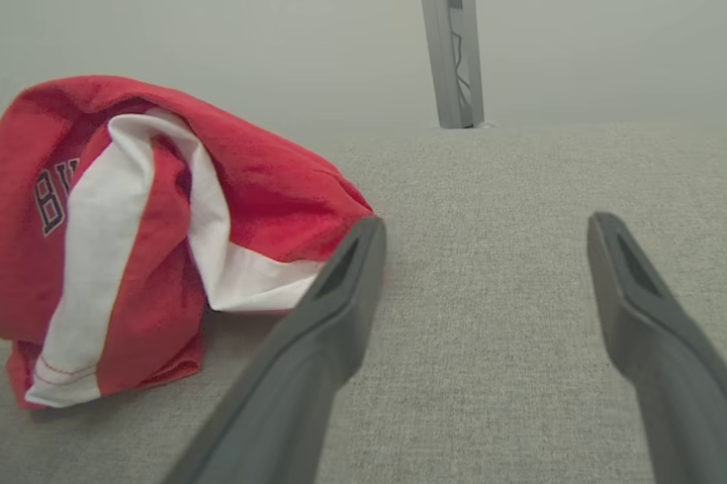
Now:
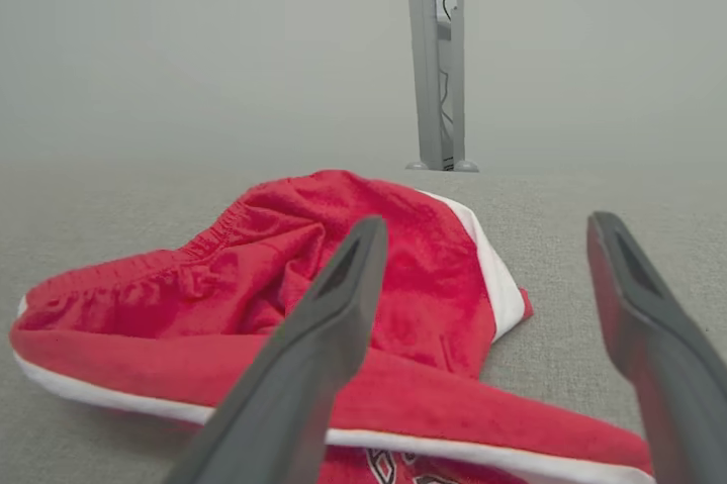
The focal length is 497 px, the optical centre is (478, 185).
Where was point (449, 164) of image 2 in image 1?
[468, 125]
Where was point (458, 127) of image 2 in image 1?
[475, 93]
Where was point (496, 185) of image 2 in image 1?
[520, 138]
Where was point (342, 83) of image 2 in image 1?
[355, 56]
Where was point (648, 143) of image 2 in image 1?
[673, 92]
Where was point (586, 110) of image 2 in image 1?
[606, 63]
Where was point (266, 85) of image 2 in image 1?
[280, 65]
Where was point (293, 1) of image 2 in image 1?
out of view
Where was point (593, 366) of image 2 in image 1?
hidden
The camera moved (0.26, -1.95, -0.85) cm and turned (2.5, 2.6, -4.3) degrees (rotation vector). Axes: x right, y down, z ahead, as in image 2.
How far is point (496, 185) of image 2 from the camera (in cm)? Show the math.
Match in image 1: (520, 138)
Lens distortion: small
Without the rotation = (520, 138) rotated by (-2.5, -2.6, 4.3) degrees = (500, 162)
Parallax in y = 162 − 185 = -23 px
Pixels from centre = 162 − 185 = -23 px
Depth = (focal length × move down − pixels from centre × move ahead) / parallax = (497 × (-1.95) − (-23) × (-0.85)) / (-23) = (-969.15 − 19.55) / (-23) = -988.7 / (-23) = 43.0 cm
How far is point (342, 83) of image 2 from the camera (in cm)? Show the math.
Match in image 1: (355, 56)
Lens distortion: small
Without the rotation = (355, 56) rotated by (-2.5, -2.6, 4.3) degrees = (342, 68)
Parallax in y = 68 − 83 = -15 px
Pixels from centre = 68 − 185 = -117 px
Depth = (focal length × move down − pixels from centre × move ahead) / parallax = (497 × (-1.95) − (-117) × (-0.85)) / (-15) = (-969.15 − 99.45) / (-15) = -1068.6 / (-15) = 71.2 cm
